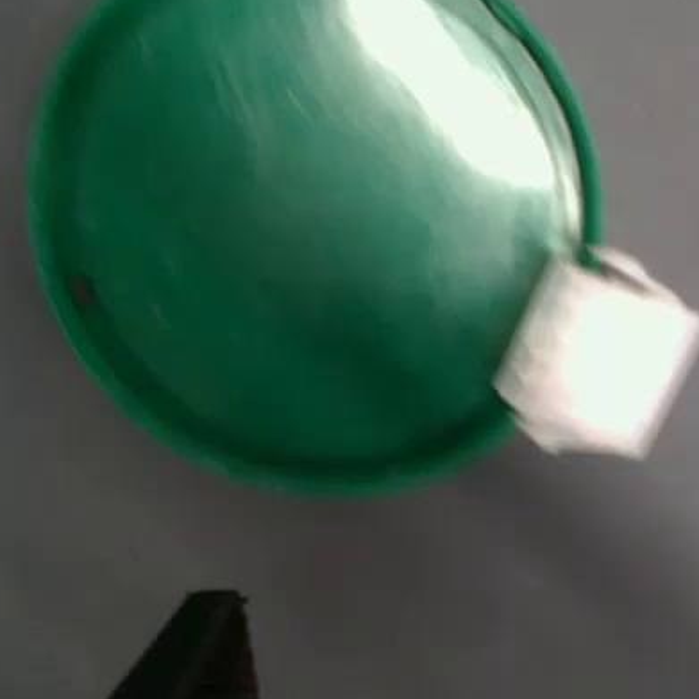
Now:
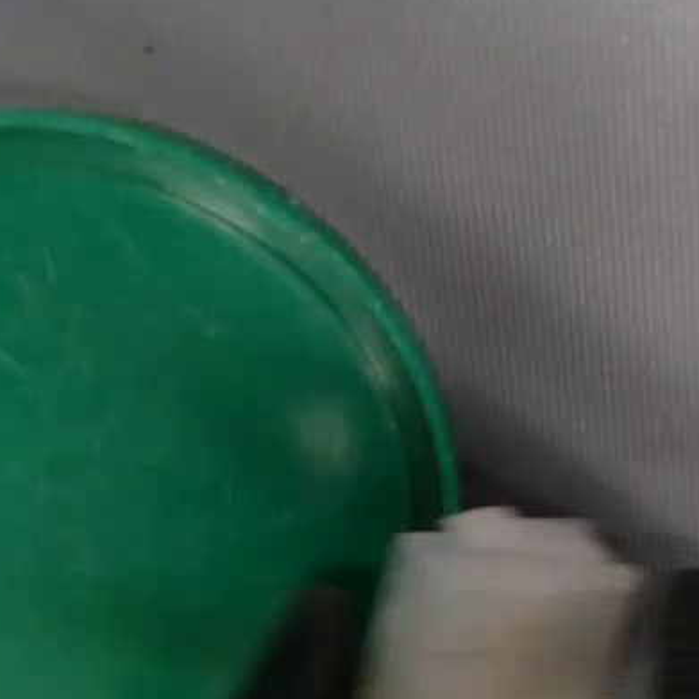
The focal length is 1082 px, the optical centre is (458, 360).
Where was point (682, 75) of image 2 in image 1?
out of view
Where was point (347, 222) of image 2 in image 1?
[554, 43]
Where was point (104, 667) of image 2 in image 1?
[304, 369]
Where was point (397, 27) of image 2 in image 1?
out of view
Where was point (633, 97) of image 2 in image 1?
out of view
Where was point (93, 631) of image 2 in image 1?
[302, 339]
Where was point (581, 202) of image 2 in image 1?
out of view
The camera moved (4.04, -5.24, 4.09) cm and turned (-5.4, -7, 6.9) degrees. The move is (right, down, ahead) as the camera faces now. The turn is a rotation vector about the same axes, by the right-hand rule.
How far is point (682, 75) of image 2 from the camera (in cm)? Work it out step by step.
Match in image 1: out of view, so can't triangulate
Estimated depth ≈ 11.2 cm
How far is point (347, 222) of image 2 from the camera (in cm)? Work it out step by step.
Match in image 1: (554, 43)
Lens distortion: small
Corrected for the turn = (554, 43) rotated by (5.4, 7, -6.9) degrees = (647, -96)
Parallax in y = -96 − 222 = -318 px
Pixels from centre = -96 − 360 = -456 px
Depth = (focal length × move down − pixels from centre × move ahead) ÷ parallax = (1082 × (-5.24) − (-456) × 4.09) ÷ (-318) = (-5669.68 − (-1865.04)) ÷ (-318) = -3804.64 ÷ (-318) = 12.0 cm
